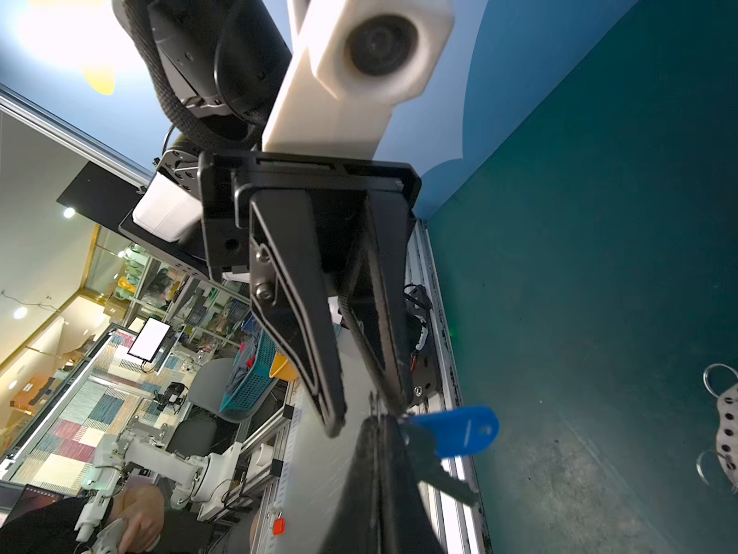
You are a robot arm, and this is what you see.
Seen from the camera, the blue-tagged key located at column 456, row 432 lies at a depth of 4in.
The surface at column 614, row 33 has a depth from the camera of 18in.
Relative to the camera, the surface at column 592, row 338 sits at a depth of 12in.
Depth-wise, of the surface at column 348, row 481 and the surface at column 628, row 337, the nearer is the surface at column 348, row 481.
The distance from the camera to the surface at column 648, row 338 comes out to 10in.
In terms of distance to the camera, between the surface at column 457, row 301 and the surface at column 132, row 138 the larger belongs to the surface at column 132, row 138.
